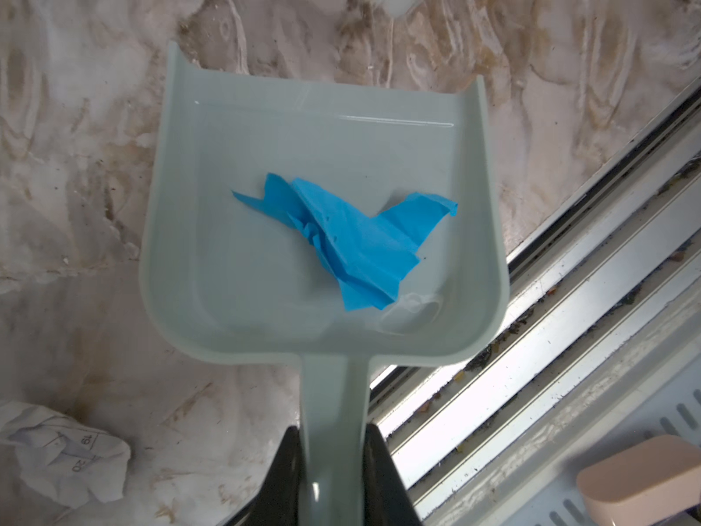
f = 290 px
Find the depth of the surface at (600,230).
16.8 cm.

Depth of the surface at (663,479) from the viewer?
14.5 cm.

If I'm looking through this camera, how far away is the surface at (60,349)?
14.7 cm.

